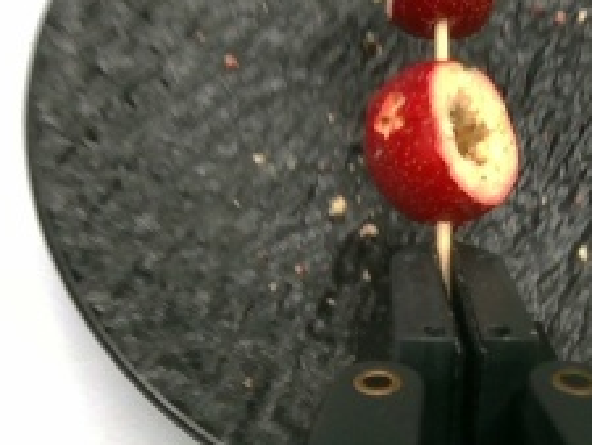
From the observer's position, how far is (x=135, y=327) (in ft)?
0.392

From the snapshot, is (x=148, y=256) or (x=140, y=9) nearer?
(x=148, y=256)

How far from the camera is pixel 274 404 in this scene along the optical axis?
11.4 cm

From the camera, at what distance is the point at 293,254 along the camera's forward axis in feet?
0.438

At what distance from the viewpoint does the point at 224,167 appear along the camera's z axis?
14.2 centimetres

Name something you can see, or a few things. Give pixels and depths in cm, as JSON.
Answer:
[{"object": "thin skewer", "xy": [440, 248], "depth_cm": 10.0}, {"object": "black plate", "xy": [153, 246], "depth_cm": 13.0}, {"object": "hollowed red fruit", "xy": [440, 143], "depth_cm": 8.7}]

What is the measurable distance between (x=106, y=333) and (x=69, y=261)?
17 millimetres

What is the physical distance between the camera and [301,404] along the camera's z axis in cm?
11.5

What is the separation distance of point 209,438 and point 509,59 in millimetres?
125

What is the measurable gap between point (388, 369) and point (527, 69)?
0.116 meters

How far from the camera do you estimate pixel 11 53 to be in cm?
17.2

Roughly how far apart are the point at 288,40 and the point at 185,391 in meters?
0.095

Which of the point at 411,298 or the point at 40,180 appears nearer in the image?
the point at 411,298

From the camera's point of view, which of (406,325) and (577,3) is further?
(577,3)

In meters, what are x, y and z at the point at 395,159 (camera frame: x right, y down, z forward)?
(0.016, -0.010, 0.092)

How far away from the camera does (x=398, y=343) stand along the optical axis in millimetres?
77

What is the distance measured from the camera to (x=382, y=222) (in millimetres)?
138

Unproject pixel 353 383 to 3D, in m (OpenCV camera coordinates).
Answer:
(0.007, 0.020, 0.071)
